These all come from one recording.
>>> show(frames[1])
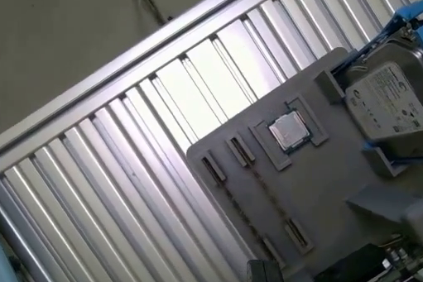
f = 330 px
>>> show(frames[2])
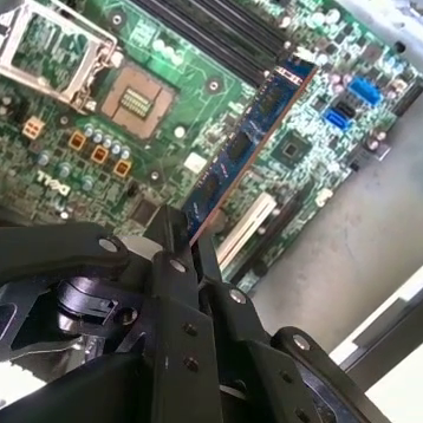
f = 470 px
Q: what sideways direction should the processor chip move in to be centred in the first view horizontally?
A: left
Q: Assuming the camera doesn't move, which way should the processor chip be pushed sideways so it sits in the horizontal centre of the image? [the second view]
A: right
